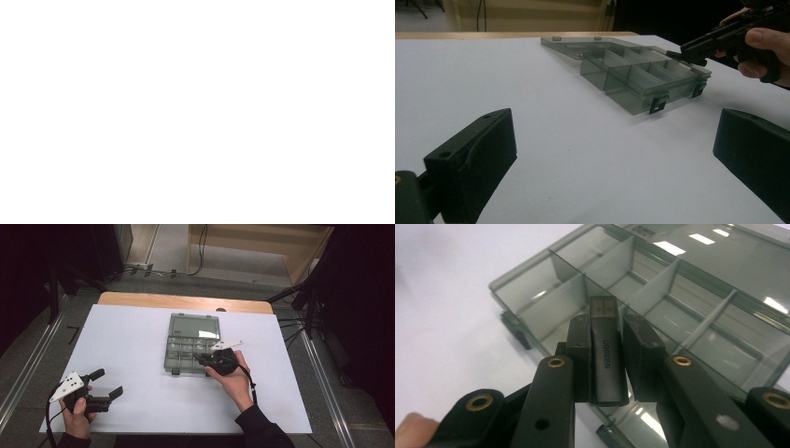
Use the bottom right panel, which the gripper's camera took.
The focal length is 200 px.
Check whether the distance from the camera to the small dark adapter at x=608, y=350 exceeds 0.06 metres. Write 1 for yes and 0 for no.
1
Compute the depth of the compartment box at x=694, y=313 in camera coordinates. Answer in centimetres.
It's roughly 18.5 centimetres from the lens.
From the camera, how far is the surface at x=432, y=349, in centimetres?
19.4 centimetres or so.
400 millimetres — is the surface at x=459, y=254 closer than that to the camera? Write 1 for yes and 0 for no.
1
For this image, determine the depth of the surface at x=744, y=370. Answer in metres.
The surface at x=744, y=370 sits about 0.155 metres away.
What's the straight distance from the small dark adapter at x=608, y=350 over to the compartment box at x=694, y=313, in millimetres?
The distance is about 126 millimetres.
